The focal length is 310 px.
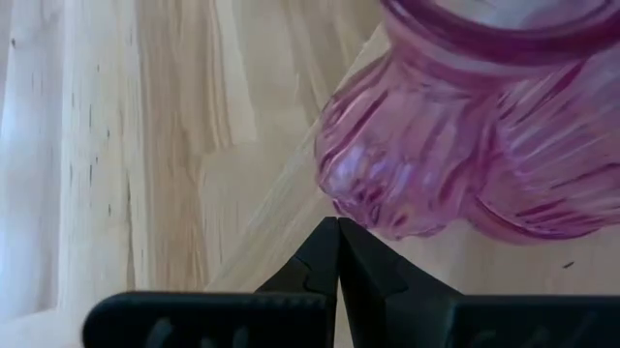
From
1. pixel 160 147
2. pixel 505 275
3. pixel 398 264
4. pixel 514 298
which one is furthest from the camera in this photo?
pixel 160 147

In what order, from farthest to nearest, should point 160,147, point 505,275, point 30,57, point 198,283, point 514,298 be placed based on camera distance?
point 30,57 → point 160,147 → point 198,283 → point 505,275 → point 514,298

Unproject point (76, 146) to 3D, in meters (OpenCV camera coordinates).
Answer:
(-0.163, -0.021, 0.214)

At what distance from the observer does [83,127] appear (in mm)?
219

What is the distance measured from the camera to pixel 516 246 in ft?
0.438

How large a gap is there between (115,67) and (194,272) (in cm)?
16.8

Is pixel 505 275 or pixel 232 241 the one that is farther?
pixel 232 241

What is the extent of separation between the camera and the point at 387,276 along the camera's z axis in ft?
0.212

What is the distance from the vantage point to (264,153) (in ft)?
0.668

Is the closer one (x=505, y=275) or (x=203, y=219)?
(x=505, y=275)

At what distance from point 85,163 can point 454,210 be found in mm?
229

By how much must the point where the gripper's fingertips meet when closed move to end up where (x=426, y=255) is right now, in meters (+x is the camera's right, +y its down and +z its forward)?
(0.040, 0.015, 0.026)

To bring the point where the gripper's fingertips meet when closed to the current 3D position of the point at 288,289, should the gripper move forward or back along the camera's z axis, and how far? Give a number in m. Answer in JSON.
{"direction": "back", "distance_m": 0.051}

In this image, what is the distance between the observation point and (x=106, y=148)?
0.696 ft

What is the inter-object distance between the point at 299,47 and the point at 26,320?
0.791 feet

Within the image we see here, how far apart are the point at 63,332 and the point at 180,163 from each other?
11.5cm

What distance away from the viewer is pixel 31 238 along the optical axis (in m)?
0.195

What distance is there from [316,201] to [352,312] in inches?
2.67

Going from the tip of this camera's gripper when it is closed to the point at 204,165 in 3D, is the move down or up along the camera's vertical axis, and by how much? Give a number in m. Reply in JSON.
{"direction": "up", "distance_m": 0.026}

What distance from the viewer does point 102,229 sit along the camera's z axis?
0.636ft

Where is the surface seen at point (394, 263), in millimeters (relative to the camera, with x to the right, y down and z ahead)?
(19, 20, 70)

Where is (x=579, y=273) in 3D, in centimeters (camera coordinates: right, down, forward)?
(11.0, 4.0, 12.7)

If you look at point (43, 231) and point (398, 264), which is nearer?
point (398, 264)

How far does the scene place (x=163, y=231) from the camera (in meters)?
0.191

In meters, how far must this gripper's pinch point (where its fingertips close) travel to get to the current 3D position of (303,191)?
0.043

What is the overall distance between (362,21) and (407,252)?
0.177 m

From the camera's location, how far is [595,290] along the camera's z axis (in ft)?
0.409
